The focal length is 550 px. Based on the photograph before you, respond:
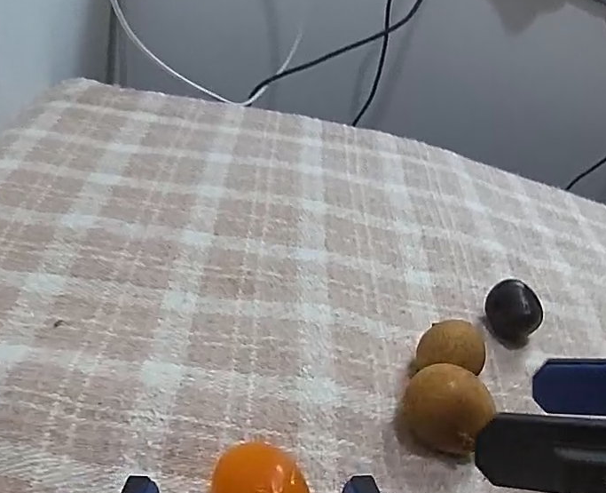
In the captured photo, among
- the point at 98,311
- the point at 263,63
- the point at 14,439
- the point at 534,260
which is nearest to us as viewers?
the point at 14,439

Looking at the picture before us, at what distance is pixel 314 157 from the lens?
305 mm

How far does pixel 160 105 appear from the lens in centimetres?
32.3

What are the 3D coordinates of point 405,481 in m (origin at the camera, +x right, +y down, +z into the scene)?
(0.031, 0.066, 0.145)

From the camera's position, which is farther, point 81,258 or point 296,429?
point 81,258

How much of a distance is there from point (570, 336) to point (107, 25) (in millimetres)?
444

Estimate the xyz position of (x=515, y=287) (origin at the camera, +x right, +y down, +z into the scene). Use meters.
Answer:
(0.088, 0.014, 0.215)

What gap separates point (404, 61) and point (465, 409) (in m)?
0.41

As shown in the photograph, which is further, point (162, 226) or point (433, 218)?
point (433, 218)

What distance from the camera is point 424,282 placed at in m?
0.23

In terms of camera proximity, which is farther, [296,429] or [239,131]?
[239,131]

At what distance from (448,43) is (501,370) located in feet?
1.22

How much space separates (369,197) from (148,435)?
18.1cm

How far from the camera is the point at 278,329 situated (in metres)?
0.18

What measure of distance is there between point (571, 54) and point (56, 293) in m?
0.51

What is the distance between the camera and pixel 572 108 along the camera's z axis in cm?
50.9

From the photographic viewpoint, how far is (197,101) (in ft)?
1.11

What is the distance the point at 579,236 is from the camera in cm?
32.2

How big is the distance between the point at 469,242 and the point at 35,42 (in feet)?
0.92

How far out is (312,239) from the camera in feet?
0.78

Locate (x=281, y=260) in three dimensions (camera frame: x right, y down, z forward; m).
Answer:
(-0.009, 0.006, 0.220)

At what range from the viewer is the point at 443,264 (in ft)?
0.81

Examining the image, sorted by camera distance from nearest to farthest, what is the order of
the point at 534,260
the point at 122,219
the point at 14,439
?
the point at 14,439, the point at 122,219, the point at 534,260
